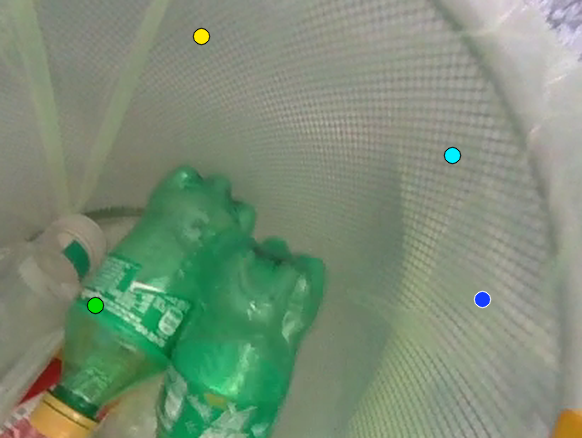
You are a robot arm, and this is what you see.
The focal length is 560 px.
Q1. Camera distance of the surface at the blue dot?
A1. 0.161 m

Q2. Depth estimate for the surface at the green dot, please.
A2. 0.230 m

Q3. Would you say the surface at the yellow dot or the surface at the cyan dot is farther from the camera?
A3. the surface at the yellow dot

